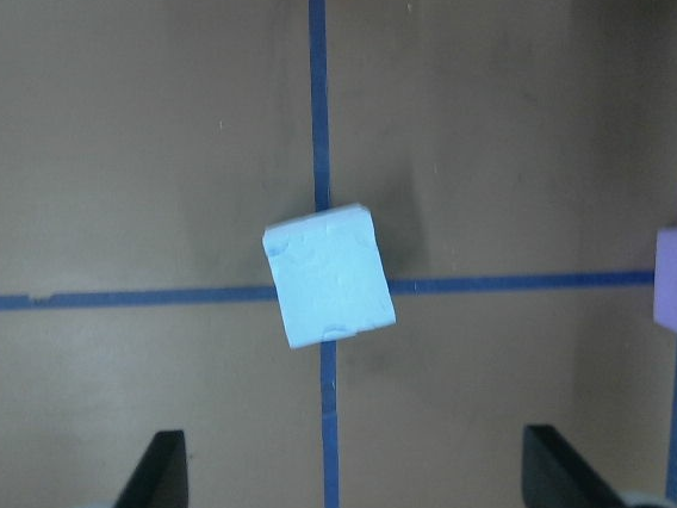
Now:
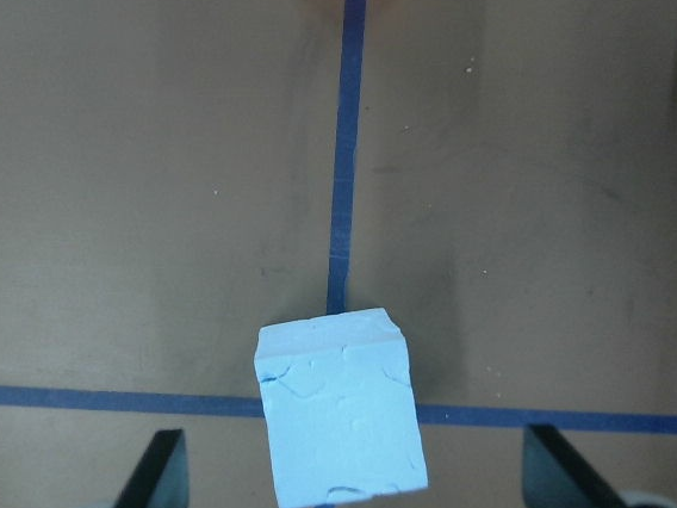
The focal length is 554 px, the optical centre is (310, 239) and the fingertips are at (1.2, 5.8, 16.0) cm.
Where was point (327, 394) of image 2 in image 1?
[317, 260]
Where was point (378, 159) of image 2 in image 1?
[345, 86]
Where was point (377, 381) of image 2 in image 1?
[352, 248]
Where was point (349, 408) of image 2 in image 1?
[334, 269]
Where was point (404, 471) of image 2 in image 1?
[377, 311]
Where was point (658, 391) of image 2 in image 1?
[580, 254]
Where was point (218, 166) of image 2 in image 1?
[221, 104]
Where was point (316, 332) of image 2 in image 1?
[307, 222]
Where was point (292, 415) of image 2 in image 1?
[293, 277]
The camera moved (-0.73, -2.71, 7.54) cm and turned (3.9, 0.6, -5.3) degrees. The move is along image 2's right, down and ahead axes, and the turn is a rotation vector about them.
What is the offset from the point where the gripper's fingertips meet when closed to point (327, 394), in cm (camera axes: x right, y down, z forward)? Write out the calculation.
Match in image 1: (317, 260)
Lens distortion: small
Corrected for the turn = (317, 260) rotated by (-3.9, -0.6, 5.3) degrees = (307, 298)
Disparity in y = 298 - 394 = -96 px
Pixels from centre = 298 - 239 = 59 px
Depth = (focal length × move down - pixels from centre × move ahead) / disparity = (554 × (-2.71) - 59 × 7.54) / (-96) = (-1501.34 - 444.86) / (-96) = -1946.2 / (-96) = 20.3 cm
Right of the camera = (x - centre x) × depth / focal length = (327 - 310) × 20.3 / 554 = 0.6 cm
Down from the camera = (y - centre y) × depth / focal length = (394 - 239) × 20.3 / 554 = 5.7 cm
Offset = (right, down, depth) - fingertips = (0.6, 5.7, 20.3) - (1.2, 5.8, 16.0) = (-0.6, -0.1, 4.3) cm
If I closed now, would that point be between the fingertips? no
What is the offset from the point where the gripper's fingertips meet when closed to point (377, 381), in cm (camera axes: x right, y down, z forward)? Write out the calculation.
Match in image 1: (352, 248)
Lens distortion: small
Corrected for the turn = (352, 248) rotated by (-3.9, -0.6, 5.3) degrees = (344, 289)
Disparity in y = 289 - 381 = -92 px
Pixels from centre = 289 - 239 = 50 px
Depth = (focal length × move down - pixels from centre × move ahead) / disparity = (554 × (-2.71) - 50 × 7.54) / (-92) = (-1501.34 - 377) / (-92) = -1878.34 / (-92) = 20.4 cm
Right of the camera = (x - centre x) × depth / focal length = (377 - 310) × 20.4 / 554 = 2.5 cm
Down from the camera = (y - centre y) × depth / focal length = (381 - 239) × 20.4 / 554 = 5.2 cm
Offset = (right, down, depth) - fingertips = (2.5, 5.2, 20.4) - (1.2, 5.8, 16.0) = (1.3, -0.6, 4.4) cm
If I closed now, would that point be between the fingertips? no
